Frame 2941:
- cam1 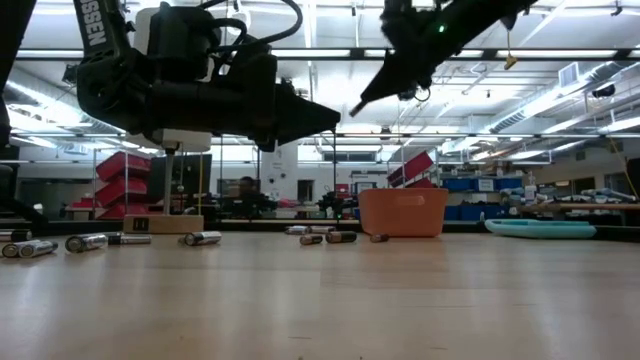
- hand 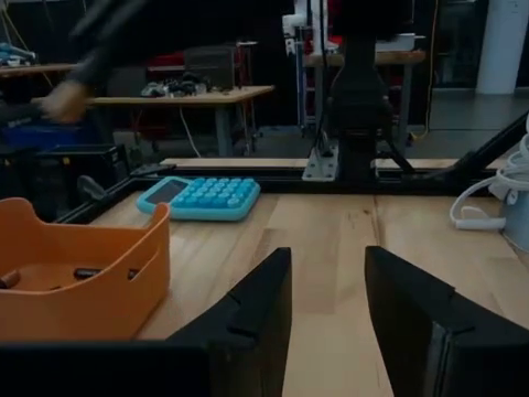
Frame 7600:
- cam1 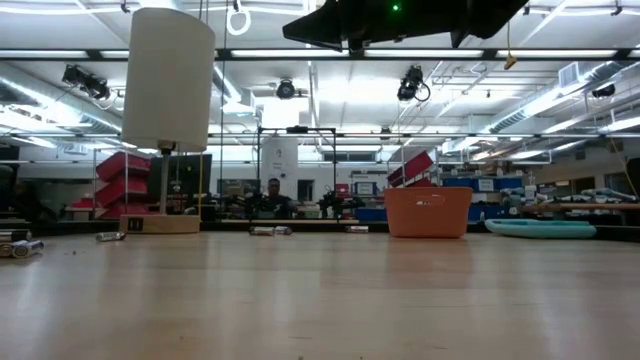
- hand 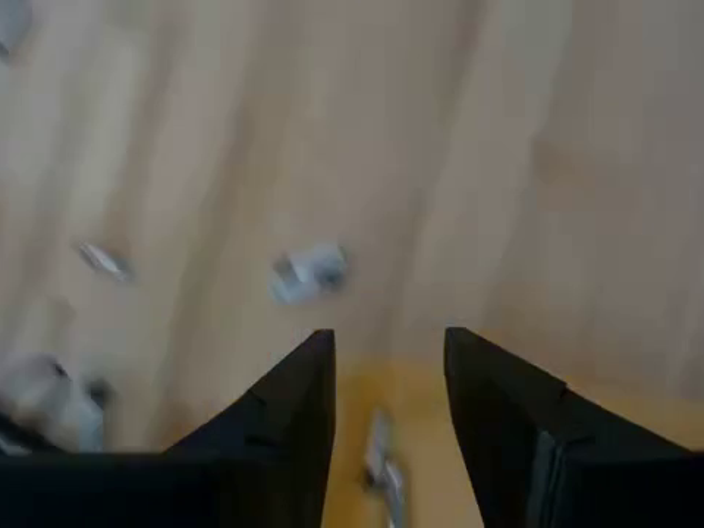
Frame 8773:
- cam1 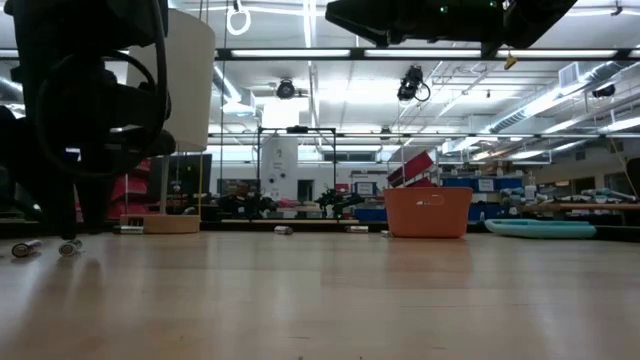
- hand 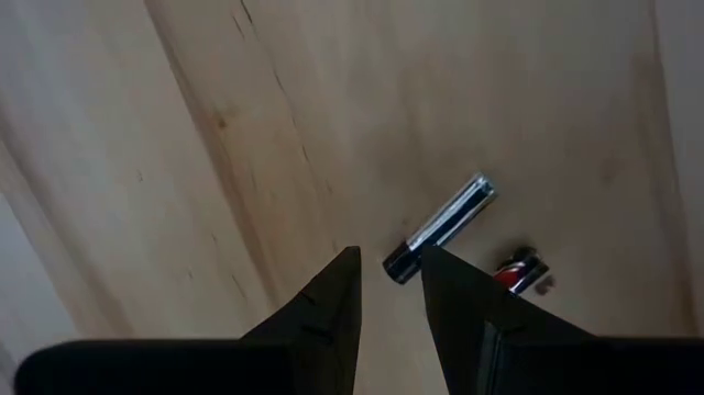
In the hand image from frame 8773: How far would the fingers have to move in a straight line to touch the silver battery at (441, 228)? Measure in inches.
0.8 inches
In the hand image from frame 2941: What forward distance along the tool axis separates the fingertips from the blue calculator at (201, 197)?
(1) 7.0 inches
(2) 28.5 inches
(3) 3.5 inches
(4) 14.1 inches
(4) 14.1 inches
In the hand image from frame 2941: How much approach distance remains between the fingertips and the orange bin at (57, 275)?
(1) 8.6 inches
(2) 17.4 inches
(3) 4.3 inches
(1) 8.6 inches
